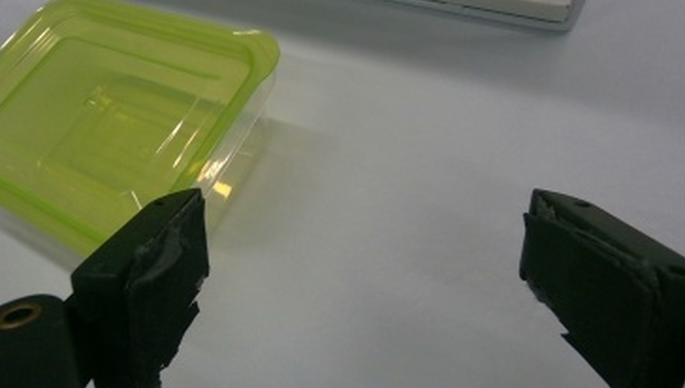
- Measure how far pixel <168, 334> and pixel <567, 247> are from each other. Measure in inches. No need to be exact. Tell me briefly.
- Between pixel <168, 334> and pixel <567, 247>, the distance is 3 inches.
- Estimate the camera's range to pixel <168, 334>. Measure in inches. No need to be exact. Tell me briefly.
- Pixel <168, 334> has a depth from the camera of 3 inches.
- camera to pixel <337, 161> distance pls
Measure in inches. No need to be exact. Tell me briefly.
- From the viewpoint of this photo, pixel <337, 161> is 8 inches away.
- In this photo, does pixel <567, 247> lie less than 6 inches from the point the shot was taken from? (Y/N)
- Y
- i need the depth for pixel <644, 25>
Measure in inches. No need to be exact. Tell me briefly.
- In this image, the depth of pixel <644, 25> is roughly 8 inches.
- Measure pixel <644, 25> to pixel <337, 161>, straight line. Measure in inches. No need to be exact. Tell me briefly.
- Going straight from pixel <644, 25> to pixel <337, 161> covers 7 inches.
